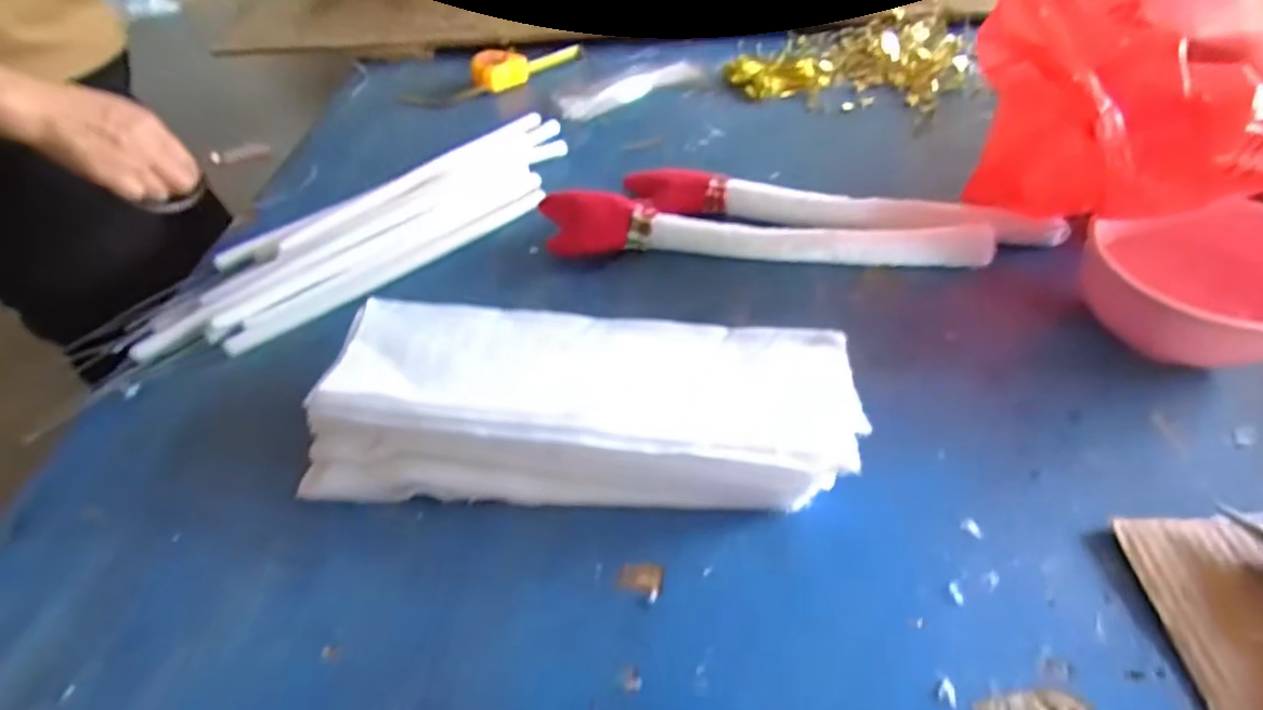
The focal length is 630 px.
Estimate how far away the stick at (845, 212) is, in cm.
57.4
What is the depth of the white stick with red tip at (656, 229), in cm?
55.7
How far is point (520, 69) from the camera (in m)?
0.816
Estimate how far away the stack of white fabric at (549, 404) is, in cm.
42.7
